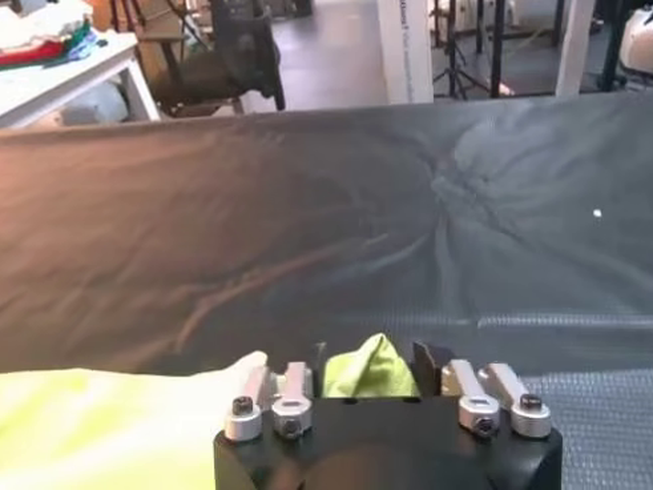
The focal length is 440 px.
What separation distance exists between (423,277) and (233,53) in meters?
1.783

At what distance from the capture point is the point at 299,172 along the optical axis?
416 millimetres

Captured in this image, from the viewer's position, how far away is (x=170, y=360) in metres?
0.268

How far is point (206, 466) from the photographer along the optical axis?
0.224 meters

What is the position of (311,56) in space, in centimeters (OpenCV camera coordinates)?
(-11.2, -151.4, 356.4)

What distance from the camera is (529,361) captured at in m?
0.222

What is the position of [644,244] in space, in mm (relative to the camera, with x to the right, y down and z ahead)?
(205, -1, 269)

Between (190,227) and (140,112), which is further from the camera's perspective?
(140,112)

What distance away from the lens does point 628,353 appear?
0.704 feet

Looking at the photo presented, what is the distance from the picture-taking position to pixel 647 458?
0.577 feet

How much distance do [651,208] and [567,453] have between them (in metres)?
0.201

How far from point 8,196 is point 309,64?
3.196 m

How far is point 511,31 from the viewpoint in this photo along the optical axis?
3.061 meters

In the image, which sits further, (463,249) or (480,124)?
(480,124)

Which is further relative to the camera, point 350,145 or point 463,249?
point 350,145

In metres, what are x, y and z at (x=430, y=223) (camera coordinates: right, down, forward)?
(0.078, -0.016, 0.325)

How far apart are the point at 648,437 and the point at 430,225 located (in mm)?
183

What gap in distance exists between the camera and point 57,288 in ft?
1.129

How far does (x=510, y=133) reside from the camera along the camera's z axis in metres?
0.408

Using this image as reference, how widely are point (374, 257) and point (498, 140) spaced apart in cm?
19.0

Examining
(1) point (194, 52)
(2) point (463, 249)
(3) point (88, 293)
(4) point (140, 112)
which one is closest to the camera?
(2) point (463, 249)

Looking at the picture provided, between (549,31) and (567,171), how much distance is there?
126.96 inches

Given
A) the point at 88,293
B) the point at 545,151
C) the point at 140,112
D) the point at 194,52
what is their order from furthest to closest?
the point at 194,52
the point at 140,112
the point at 545,151
the point at 88,293
